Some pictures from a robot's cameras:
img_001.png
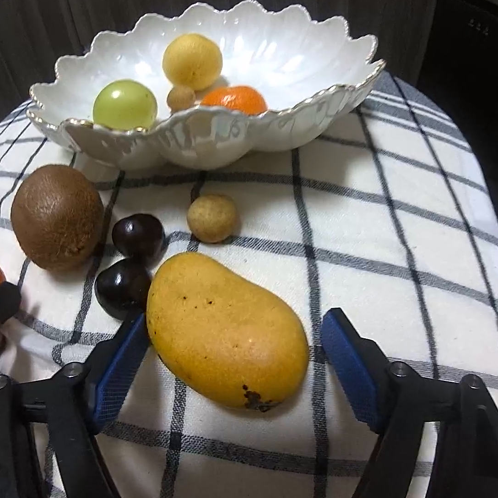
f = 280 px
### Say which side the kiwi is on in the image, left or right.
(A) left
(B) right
A

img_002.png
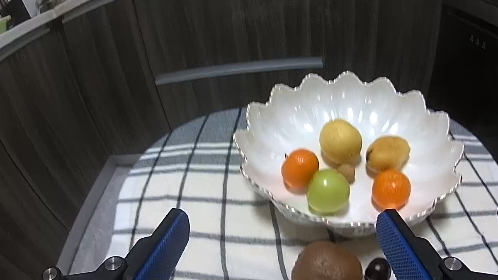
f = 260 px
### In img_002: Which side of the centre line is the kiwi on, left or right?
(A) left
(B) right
B

